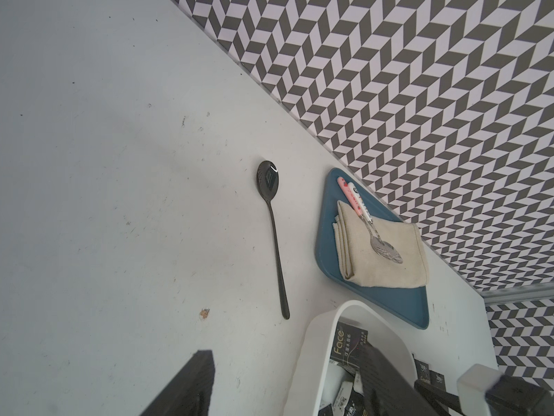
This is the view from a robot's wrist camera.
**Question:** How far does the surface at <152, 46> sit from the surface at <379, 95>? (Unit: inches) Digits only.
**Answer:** 14.6

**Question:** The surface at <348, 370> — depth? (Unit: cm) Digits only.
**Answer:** 30.4

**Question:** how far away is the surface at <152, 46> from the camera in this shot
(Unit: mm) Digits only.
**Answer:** 334

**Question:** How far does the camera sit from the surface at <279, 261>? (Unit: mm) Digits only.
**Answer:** 326

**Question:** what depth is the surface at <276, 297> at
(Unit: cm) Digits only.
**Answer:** 30.5

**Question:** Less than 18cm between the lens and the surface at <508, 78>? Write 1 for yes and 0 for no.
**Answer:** 0

